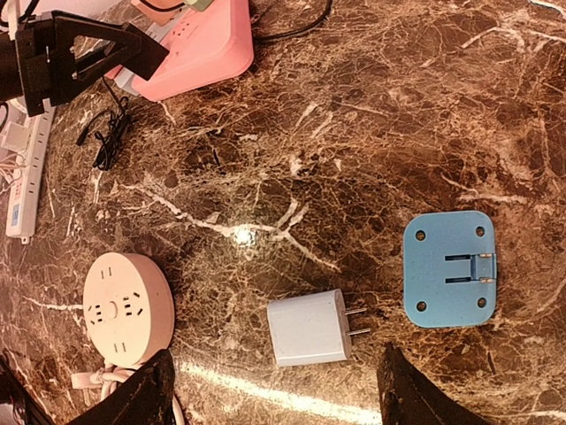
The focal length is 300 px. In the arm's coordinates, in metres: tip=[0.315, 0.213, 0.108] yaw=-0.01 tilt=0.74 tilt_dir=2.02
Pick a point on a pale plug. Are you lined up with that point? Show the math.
Pale plug: pixel (309, 330)
Going straight down, the gripper lands at: (324, 330)
Offset right in the picture ≈ -0.008 m
Offset up in the picture ≈ 0.000 m
Picture right, in the arm's axes = (cos(yaw), sin(yaw)) = (cos(-0.01), sin(-0.01)) = (1.000, -0.010)
Picture up, in the arm's axes = (-sin(yaw), cos(yaw)) = (0.010, 1.000)
Move = offset right * picture right + offset up * picture up = -0.008 * (1.000, -0.010) + 0.000 * (0.010, 1.000) = (-0.008, 0.000) m
Target = tip + move = (0.315, 0.213) + (-0.008, 0.000) = (0.307, 0.213) m
Distance to move = sqrt((-0.008)^2 + 0.000^2) = 0.008 m
Lined up (within 0.02 m)? 0.008 < 0.02, so yes
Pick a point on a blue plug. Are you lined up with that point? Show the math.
Blue plug: pixel (449, 268)
Going straight down, the gripper lands at: (324, 330)
Offset right in the picture ≈ 0.071 m
Offset up in the picture ≈ 0.031 m
Picture right, in the arm's axes = (cos(yaw), sin(yaw)) = (cos(-0.01), sin(-0.01)) = (1.000, -0.010)
Picture up, in the arm's axes = (-sin(yaw), cos(yaw)) = (0.010, 1.000)
Move = offset right * picture right + offset up * picture up = 0.071 * (1.000, -0.010) + 0.031 * (0.010, 1.000) = (0.071, 0.030) m
Target = tip + move = (0.315, 0.213) + (0.071, 0.030) = (0.386, 0.243) m
Distance to move = sqrt(0.071^2 + 0.030^2) = 0.077 m
Lined up (within 0.02 m)? 0.077 >= 0.02, so no
